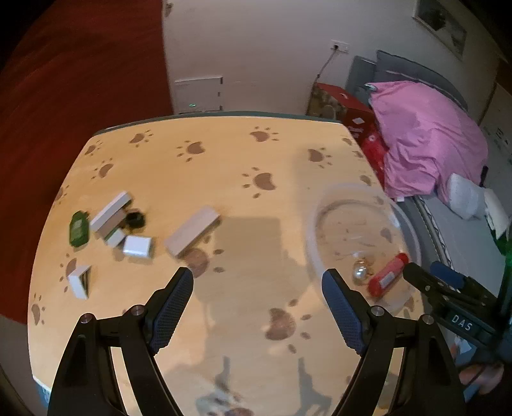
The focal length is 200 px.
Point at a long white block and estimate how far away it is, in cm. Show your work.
Location: (192, 235)
Edges: (168, 252), (215, 209)
Apparent size = √((215 - 168)² + (252 - 209)²) = 64 px
Physical size ≈ 9.2 cm
Depth = focal length · physical size / apparent size = 200 · 9.2 / 64 = 28.7 cm
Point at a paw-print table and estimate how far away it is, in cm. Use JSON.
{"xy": [224, 166], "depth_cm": 35.6}
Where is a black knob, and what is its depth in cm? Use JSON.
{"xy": [134, 219], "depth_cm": 26.0}
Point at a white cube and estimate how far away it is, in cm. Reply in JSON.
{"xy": [138, 246], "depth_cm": 24.0}
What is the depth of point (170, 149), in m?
0.375
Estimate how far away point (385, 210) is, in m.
0.331
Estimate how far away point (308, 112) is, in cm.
150.1
